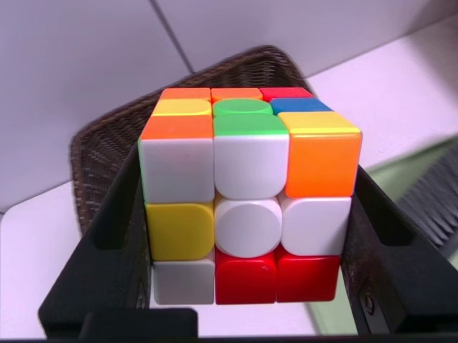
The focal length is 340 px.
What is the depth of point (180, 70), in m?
0.42
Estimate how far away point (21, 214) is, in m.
0.55
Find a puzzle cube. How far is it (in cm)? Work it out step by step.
Location: (246, 203)
Edge pixels: (214, 228), (281, 228)
Size in the image = 281 - 214 = 67 px
Actual size: about 2.0 cm
Distance = focal length * actual size / size in the image = 340 * 2.0 / 67 = 10.1 cm
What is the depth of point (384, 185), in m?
0.40
